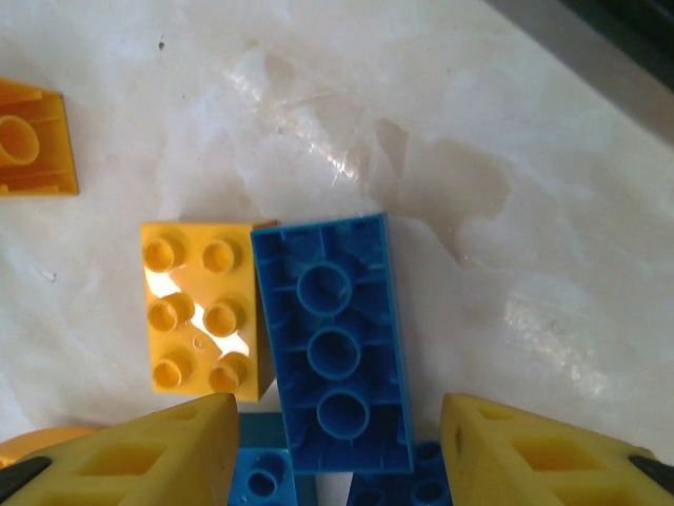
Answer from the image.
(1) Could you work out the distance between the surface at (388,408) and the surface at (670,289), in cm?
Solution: 8.0
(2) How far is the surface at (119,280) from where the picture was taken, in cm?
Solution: 13.4
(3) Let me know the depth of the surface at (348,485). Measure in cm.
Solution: 13.1
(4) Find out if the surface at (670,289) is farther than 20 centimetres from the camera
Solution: nope
